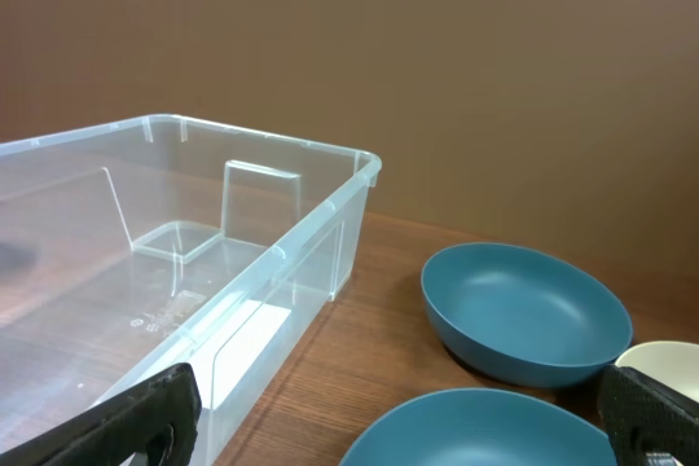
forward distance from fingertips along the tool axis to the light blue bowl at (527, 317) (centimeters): 30.2
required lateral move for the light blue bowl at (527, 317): right
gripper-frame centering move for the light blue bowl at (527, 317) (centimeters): right by 12.4, down by 20.1
